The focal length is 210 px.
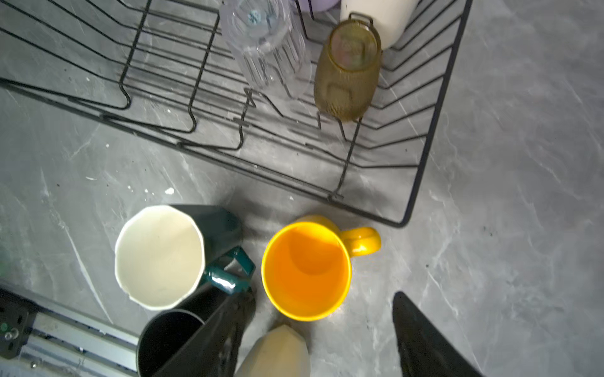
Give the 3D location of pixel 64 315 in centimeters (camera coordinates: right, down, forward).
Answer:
(-35.6, 17.7, 30.0)

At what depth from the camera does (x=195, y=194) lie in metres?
0.30

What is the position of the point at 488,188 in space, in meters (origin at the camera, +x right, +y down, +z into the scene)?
(0.224, 0.008, 0.276)

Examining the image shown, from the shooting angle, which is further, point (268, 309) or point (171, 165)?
point (171, 165)

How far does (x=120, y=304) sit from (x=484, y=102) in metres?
0.57

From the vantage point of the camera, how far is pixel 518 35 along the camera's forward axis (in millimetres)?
285

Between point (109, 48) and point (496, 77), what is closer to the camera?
point (496, 77)

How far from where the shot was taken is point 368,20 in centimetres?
22.1

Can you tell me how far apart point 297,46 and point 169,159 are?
0.778 feet

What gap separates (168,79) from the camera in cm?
29.4

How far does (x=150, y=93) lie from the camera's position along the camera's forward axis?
11.67 inches

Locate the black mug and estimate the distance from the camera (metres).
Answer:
(170, 339), 0.226 metres

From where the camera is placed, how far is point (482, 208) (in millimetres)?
275

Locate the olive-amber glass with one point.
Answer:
(346, 74)

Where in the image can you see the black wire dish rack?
(432, 130)

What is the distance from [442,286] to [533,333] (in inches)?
4.79

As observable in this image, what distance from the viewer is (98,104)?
0.32 meters

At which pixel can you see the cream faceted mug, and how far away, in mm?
[277, 352], 217 mm

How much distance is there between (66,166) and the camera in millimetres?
317

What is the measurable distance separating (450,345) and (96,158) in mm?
453

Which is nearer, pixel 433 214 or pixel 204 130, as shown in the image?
pixel 433 214

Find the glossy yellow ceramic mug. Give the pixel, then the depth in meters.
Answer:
(307, 271), 0.275 meters
